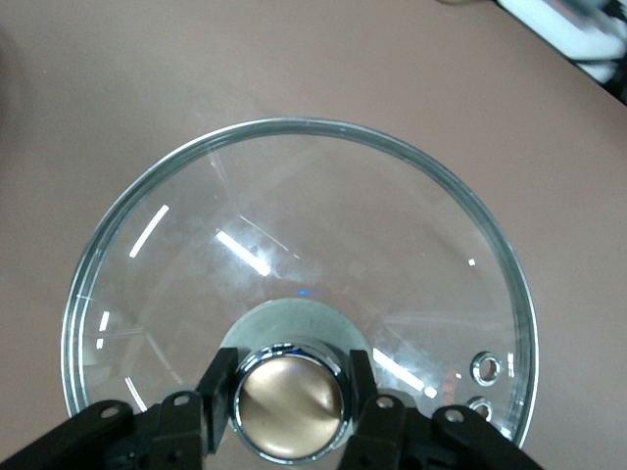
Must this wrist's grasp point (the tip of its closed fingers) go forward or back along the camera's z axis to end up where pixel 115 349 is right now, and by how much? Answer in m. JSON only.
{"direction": "forward", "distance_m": 0.095}

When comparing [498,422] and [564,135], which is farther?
[564,135]

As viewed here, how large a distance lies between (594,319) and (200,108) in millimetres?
436

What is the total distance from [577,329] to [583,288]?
0.133 ft

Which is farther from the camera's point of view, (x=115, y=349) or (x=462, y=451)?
(x=115, y=349)

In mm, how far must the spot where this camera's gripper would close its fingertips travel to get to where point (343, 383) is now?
35

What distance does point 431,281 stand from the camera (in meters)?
0.338

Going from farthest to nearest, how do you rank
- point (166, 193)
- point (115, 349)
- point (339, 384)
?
point (166, 193), point (115, 349), point (339, 384)

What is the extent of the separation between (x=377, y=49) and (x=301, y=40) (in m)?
0.075

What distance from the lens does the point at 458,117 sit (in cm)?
36.2

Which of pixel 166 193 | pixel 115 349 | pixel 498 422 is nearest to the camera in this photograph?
pixel 498 422

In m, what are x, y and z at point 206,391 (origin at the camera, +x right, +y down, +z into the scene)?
(-0.036, 0.050, 0.124)

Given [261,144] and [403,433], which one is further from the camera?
[261,144]

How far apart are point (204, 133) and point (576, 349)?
42.1 centimetres

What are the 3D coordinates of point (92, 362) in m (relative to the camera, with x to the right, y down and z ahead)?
(-0.130, 0.072, 0.218)

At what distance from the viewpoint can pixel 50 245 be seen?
0.387 metres

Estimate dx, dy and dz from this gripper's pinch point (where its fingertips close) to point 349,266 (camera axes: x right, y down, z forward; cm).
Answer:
(4.0, -3.7, 18.1)

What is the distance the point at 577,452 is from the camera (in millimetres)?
369

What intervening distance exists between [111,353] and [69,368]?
0.214 feet

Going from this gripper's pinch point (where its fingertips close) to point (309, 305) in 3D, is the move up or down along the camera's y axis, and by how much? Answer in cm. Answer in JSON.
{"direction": "up", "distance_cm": 3.3}

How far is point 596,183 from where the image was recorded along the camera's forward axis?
1.173 ft

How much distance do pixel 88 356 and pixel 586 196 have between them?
426 mm

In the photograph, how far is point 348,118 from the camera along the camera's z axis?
14.49 inches

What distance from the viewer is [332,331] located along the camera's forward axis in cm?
16.1

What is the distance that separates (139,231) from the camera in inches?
10.57

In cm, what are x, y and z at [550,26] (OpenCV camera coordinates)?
(21.8, -19.8, 35.1)

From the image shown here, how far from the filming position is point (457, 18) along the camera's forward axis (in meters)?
0.359
